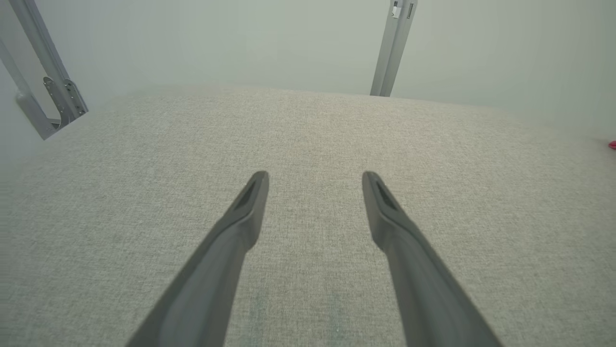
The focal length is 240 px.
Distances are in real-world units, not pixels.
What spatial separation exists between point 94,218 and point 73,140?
16.3 centimetres

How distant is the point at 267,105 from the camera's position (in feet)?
1.150

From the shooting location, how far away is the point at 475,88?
0.723 metres

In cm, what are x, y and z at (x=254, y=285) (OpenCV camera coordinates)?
(-3.7, 8.2, 15.6)

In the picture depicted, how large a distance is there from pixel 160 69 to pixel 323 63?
1.651ft

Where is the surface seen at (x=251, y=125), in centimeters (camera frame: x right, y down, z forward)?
(-7.4, -5.2, 30.1)

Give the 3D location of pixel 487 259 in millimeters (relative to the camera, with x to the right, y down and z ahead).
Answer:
(140, 74, 178)

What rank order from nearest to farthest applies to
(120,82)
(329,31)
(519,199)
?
(519,199)
(329,31)
(120,82)

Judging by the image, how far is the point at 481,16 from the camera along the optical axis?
0.595 meters

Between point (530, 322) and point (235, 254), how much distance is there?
0.206m

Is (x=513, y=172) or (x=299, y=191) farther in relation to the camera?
(x=513, y=172)

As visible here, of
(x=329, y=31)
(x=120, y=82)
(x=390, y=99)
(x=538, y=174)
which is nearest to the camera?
(x=538, y=174)

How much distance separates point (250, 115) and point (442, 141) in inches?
10.12

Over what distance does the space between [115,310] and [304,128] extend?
0.245 m

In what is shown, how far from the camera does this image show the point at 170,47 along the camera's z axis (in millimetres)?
662

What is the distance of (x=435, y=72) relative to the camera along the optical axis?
2.276 ft

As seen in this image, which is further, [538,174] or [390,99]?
[390,99]

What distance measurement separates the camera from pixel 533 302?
157 mm

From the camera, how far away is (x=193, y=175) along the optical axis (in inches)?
8.90

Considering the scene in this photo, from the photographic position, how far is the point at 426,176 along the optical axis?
24.3 cm

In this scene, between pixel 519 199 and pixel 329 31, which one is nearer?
pixel 519 199

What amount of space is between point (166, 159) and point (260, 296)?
6.95 inches

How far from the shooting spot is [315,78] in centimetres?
71.0
